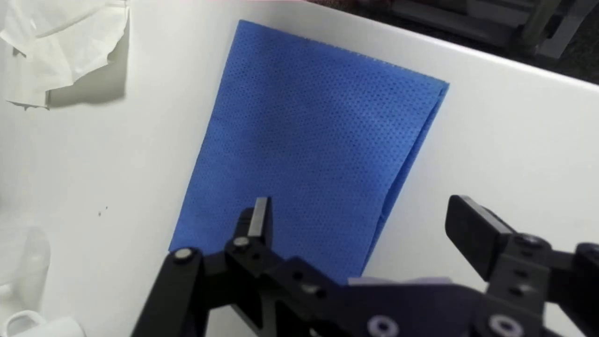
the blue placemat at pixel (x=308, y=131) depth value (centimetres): 26.7
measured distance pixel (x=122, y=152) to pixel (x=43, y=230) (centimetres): 23.1
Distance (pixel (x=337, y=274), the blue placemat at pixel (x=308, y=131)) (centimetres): 11.9
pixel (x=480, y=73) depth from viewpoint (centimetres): 21.0
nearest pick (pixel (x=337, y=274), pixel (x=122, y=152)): pixel (x=337, y=274)
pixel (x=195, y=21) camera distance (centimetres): 32.9
